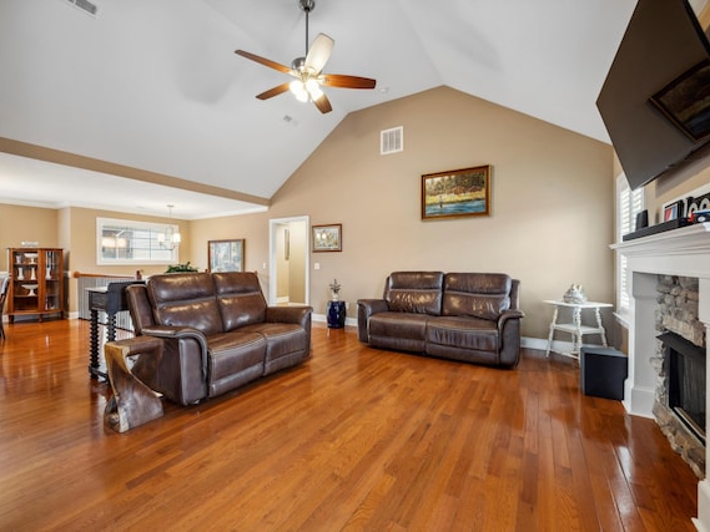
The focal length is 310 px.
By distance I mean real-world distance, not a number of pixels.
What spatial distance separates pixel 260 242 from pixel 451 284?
4536 mm

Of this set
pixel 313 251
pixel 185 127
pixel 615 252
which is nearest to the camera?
pixel 615 252

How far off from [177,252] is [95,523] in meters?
8.10

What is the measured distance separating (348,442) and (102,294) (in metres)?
2.62

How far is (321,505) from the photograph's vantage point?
1.49 m

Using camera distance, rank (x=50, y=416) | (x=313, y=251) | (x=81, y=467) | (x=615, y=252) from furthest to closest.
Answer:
(x=313, y=251)
(x=615, y=252)
(x=50, y=416)
(x=81, y=467)

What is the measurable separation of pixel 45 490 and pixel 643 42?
389 centimetres

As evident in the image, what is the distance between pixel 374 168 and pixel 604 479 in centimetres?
486

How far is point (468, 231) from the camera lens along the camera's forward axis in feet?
15.3

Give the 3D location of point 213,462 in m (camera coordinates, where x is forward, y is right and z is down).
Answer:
(1.80, -0.81, 1.14)

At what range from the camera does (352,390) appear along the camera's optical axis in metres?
2.82

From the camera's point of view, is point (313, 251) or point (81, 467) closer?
point (81, 467)

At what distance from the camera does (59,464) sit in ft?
5.84

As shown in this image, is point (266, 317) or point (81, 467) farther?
point (266, 317)

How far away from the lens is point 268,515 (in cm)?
143

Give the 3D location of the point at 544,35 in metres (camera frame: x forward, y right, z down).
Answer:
(2.47, 1.50, -1.82)

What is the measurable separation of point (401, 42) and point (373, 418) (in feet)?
14.0

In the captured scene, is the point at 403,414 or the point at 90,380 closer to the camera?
the point at 403,414

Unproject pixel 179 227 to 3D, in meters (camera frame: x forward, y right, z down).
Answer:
(8.32, -4.70, -1.03)

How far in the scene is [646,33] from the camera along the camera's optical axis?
5.37 ft

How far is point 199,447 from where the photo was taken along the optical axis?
1.94 metres

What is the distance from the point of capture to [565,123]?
149 inches

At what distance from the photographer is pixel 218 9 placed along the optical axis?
341cm
